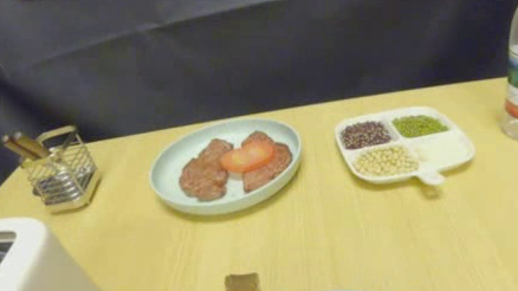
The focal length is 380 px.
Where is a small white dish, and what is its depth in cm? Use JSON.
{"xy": [231, 129], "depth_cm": 58.2}
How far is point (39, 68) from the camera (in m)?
0.71
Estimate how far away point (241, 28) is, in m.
0.70
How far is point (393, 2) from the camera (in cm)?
67.2
